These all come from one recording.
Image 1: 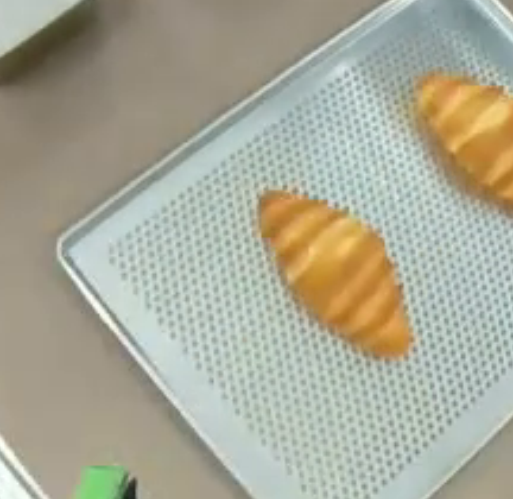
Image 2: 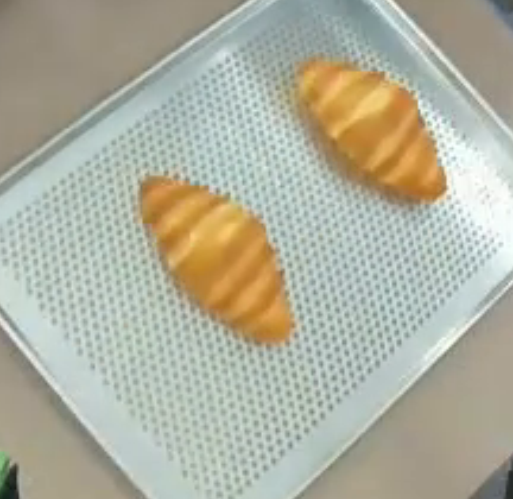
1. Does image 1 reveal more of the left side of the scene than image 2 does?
yes
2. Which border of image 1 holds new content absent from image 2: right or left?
left
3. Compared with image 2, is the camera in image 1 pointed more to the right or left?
left
